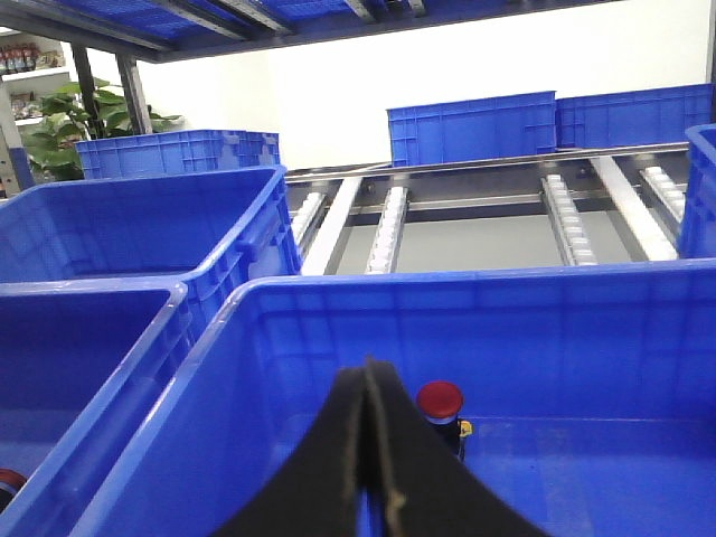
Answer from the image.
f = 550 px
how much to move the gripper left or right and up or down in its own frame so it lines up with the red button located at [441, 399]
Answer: Right by 6.8 cm and down by 20.5 cm
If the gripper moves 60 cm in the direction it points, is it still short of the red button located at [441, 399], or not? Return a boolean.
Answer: False
